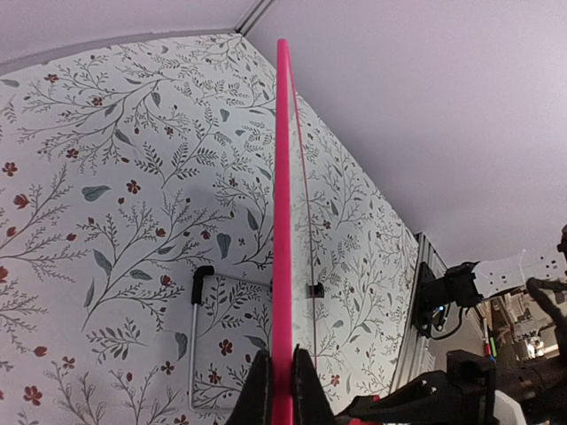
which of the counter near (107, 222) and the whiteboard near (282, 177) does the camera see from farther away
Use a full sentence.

Comparing the whiteboard near (282, 177) and the counter near (107, 222), the more distant object is the counter.

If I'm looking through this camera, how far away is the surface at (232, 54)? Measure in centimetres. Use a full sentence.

The surface at (232, 54) sits 58.2 cm from the camera.

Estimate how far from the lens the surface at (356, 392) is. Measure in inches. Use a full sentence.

From where the picture was taken, the surface at (356, 392) is about 14.4 in away.

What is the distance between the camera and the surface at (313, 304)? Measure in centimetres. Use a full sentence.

The distance from the camera to the surface at (313, 304) is 39.9 cm.

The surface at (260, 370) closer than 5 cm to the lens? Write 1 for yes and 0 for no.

0

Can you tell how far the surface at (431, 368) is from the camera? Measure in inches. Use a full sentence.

Looking through the camera, the surface at (431, 368) is about 20.0 in away.

